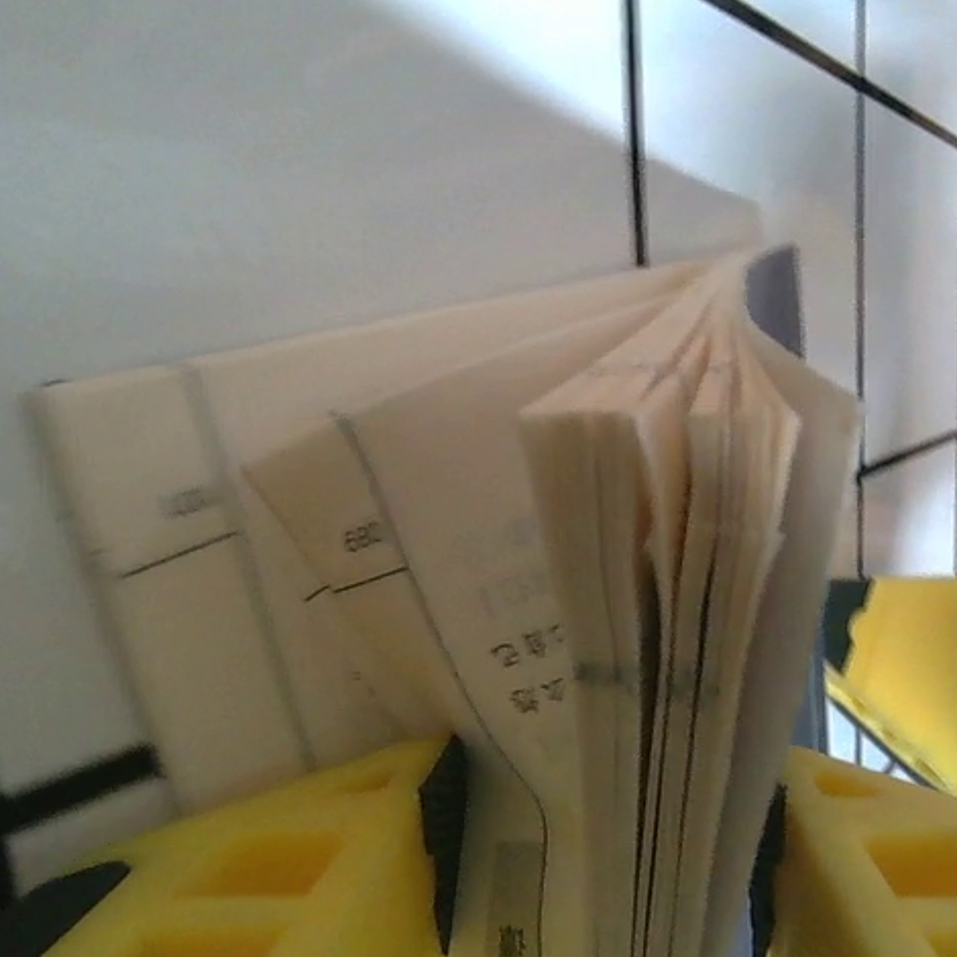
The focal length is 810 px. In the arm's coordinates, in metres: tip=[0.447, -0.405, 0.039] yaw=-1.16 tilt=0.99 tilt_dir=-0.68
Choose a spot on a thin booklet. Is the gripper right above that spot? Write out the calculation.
Thin booklet: at (638, 607)
Spot straight below the gripper: (585, 776)
Gap right in the picture ~ -0.012 m (measured in the arm's xy plane; from this camera angle, the point appears right of the landing spot)
Gap up in the picture ~ 0.024 m
Picture right, in the arm's axes = (cos(yaw), sin(yaw)) = (cos(-1.16), sin(-1.16)) = (0.399, -0.917)
Picture up, in the arm's axes = (-sin(yaw), cos(yaw)) = (0.917, 0.399)
Move = gap right * picture right + gap up * picture up = -0.012 * (0.399, -0.917) + 0.024 * (0.917, 0.399) = (0.017, 0.021) m
New position = tip + move = (0.447, -0.405) + (0.017, 0.021) = (0.464, -0.384) m
Distance to move = sqrt(0.017**2 + 0.021**2) = 0.027 m
Lined up (within 0.02 m)? 0.027 >= 0.02, so no
